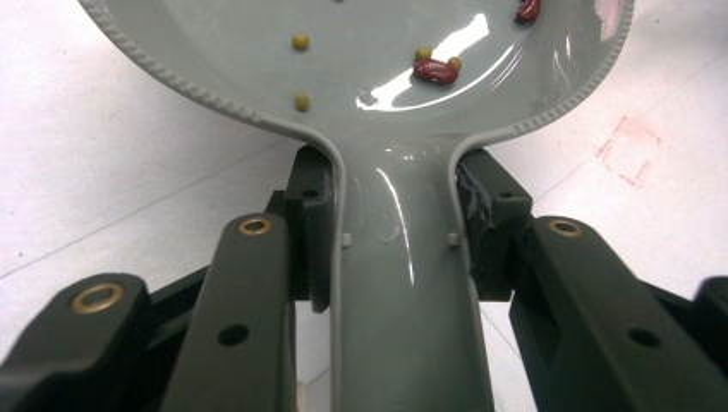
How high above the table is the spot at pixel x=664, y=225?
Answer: about 0.0 centimeters
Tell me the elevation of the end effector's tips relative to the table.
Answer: about 5.3 centimeters
